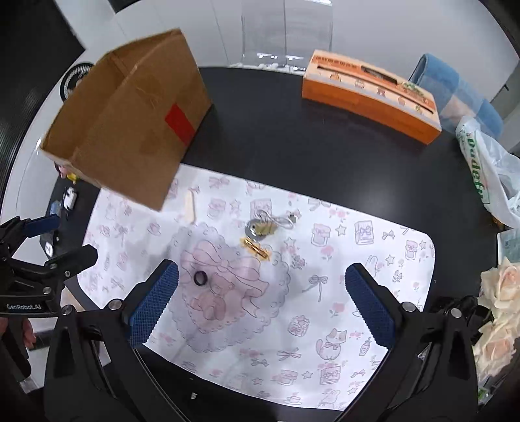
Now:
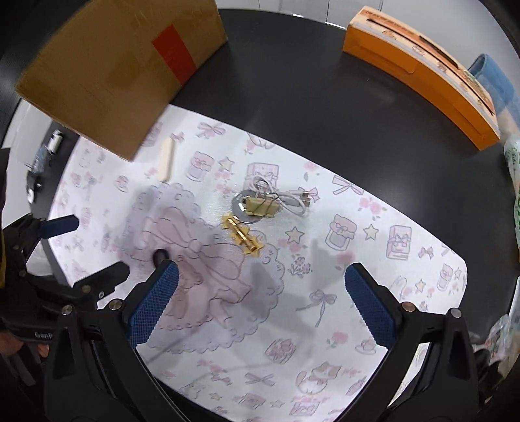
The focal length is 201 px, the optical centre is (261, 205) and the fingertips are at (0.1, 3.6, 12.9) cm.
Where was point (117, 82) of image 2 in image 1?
[145, 153]
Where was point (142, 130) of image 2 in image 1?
[164, 187]
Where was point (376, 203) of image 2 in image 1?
[341, 210]
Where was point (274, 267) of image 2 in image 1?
[281, 266]
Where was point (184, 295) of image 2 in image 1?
[222, 300]
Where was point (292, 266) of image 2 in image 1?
[292, 263]
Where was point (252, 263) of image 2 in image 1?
[266, 266]
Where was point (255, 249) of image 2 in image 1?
[266, 256]
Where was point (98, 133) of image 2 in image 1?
[135, 193]
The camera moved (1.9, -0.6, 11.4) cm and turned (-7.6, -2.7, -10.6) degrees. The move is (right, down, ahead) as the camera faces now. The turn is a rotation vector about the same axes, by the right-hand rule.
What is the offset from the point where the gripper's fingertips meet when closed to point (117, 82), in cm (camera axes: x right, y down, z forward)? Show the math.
Same point in image 1: (145, 153)
Lens distortion: too large to triangulate
Depth by eye ≈ 16.0 cm
Right of the camera ≈ -17.4 cm
Down from the camera ≈ -15.0 cm
Offset = (right, down, depth) - fingertips = (-17.4, -15.0, 16.0) - (0.1, 3.6, 12.9) = (-17.5, -18.6, 3.1) cm
Between the fingers? no
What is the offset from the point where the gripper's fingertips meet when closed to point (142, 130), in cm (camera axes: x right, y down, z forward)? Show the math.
Same point in image 1: (164, 187)
Lens distortion: too large to triangulate
Depth by eye ≈ 24.5 cm
Right of the camera ≈ -17.7 cm
Down from the camera ≈ -11.1 cm
Offset = (right, down, depth) - fingertips = (-17.7, -11.1, 24.5) - (0.1, 3.6, 12.9) = (-17.8, -14.7, 11.6) cm
Between the fingers? no
